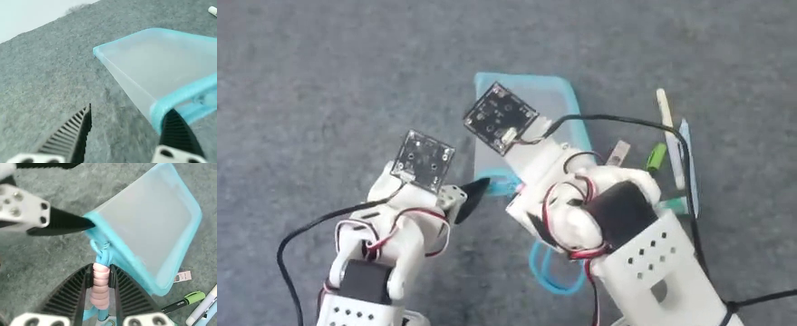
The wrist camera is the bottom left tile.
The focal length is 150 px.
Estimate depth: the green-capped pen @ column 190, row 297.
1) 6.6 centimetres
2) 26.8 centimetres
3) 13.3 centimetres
2
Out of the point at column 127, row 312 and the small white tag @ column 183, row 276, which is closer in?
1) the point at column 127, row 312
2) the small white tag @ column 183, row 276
1
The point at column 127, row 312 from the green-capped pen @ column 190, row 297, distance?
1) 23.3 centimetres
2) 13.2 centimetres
1
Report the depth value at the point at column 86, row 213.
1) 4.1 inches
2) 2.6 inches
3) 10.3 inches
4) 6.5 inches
3
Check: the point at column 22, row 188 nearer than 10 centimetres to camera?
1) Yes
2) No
2
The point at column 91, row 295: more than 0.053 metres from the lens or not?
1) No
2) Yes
2
